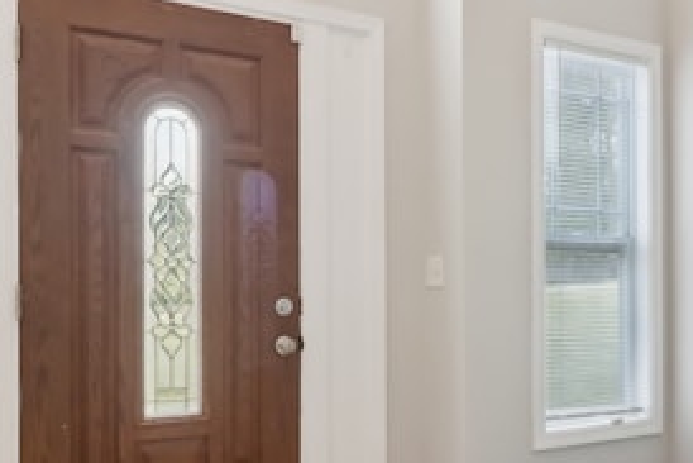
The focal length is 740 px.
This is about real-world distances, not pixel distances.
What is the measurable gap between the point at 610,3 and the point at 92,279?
2379 millimetres

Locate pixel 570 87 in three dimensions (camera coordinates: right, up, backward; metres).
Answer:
(0.96, 0.60, -3.12)

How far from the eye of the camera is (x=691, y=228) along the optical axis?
10.2 feet

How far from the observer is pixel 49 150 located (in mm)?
2458

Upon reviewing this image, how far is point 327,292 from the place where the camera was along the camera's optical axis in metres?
2.80

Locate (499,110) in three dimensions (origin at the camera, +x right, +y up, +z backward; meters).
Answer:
(0.61, 0.47, -2.89)

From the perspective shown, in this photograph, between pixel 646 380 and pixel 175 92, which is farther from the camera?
pixel 646 380

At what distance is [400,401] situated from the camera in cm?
290

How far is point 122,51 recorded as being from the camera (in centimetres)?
258

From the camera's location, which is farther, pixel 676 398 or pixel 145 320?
pixel 676 398

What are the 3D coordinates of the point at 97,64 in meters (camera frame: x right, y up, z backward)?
(-0.80, 0.53, -2.54)

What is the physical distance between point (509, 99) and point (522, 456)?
141cm

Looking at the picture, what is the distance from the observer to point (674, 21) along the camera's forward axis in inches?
129

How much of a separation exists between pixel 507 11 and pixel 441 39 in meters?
0.28

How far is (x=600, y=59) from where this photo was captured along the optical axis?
3.18 m

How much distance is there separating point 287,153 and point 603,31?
1477 millimetres

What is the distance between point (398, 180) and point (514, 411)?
1.02 meters

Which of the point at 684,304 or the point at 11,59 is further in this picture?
the point at 684,304

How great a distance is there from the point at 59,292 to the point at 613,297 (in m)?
2.23

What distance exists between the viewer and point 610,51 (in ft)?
10.4

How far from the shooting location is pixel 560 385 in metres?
2.99
